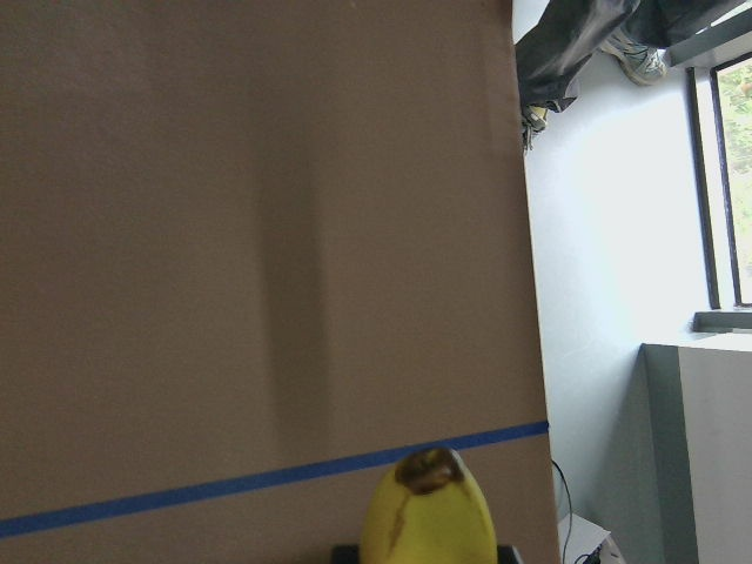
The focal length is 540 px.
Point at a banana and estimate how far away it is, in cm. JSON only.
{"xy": [427, 516], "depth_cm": 12.2}
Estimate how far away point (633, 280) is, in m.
1.546
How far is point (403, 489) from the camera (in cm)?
12.5
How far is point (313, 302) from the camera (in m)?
0.376
